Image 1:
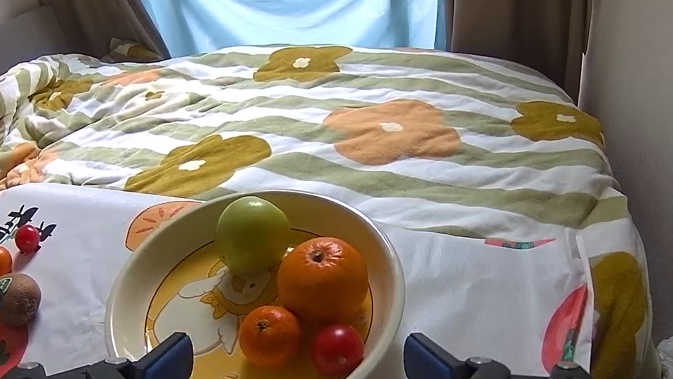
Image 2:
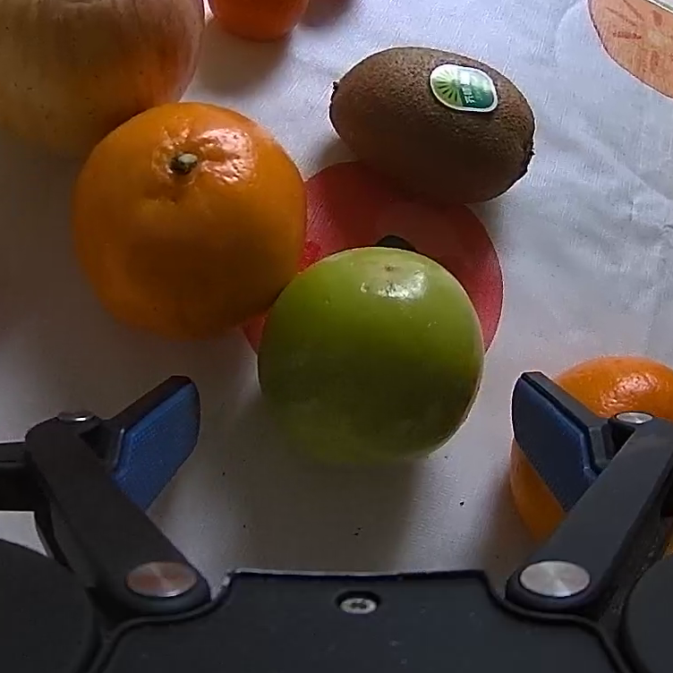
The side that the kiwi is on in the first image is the left.
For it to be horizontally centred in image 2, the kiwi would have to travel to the left.
